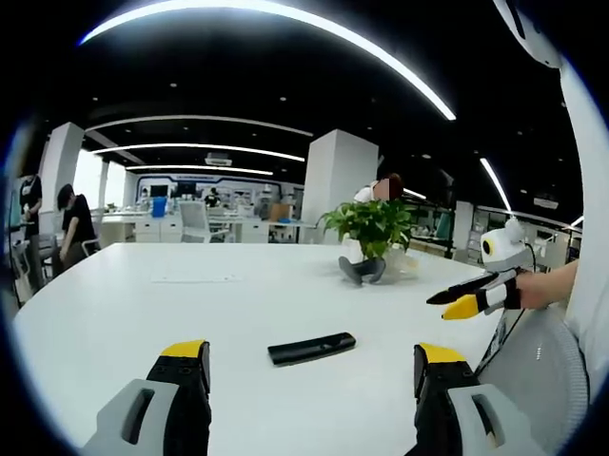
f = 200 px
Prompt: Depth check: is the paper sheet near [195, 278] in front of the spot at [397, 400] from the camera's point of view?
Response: Nope

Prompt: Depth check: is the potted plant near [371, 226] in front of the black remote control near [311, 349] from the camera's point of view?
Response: Nope

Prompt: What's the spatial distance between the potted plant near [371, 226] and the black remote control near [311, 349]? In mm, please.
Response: ~501 millimeters

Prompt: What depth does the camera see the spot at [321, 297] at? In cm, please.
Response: ~51.8 centimeters

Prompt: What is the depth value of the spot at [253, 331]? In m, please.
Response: ~0.334 meters

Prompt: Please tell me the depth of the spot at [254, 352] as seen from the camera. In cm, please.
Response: ~27.6 centimeters

